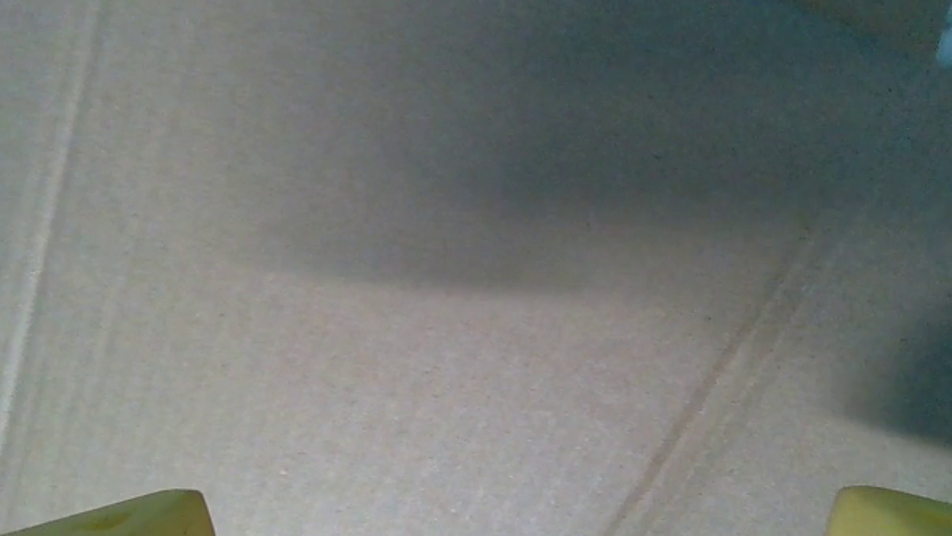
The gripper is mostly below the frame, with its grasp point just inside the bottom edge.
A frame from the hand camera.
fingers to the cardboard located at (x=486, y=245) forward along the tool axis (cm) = 5
